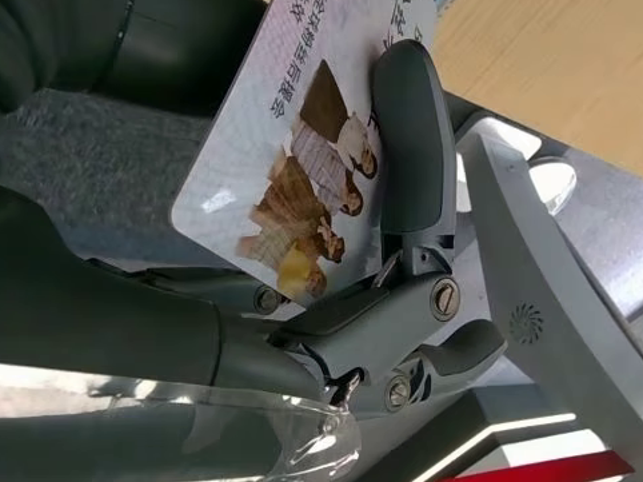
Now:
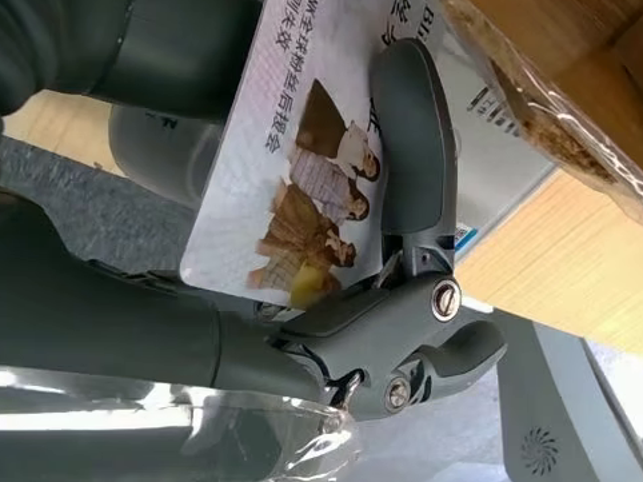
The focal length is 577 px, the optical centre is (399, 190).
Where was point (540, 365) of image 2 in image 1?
[522, 247]
